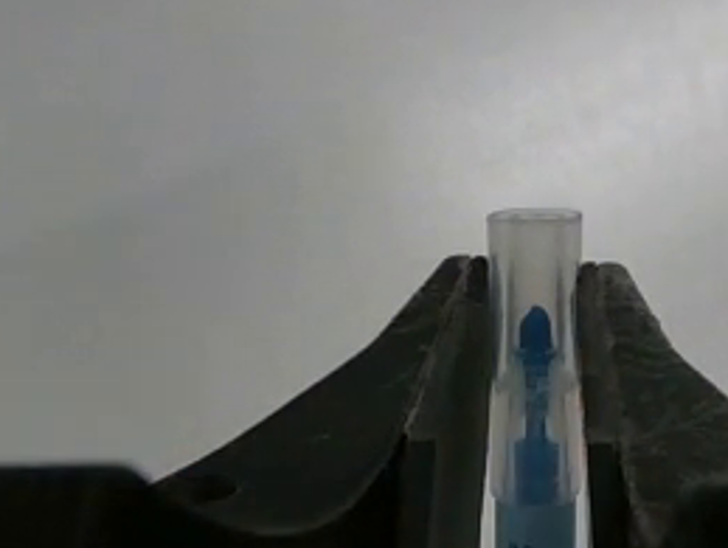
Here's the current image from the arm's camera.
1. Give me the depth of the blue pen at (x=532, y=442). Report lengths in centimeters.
15.3 cm
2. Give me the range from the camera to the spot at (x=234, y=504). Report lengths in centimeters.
7.4 cm
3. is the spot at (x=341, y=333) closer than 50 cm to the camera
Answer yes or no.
Yes
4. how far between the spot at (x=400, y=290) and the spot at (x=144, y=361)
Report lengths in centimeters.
6.7 cm
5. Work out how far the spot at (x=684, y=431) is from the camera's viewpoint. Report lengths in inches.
3.3 in
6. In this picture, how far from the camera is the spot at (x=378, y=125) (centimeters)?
29.7 cm
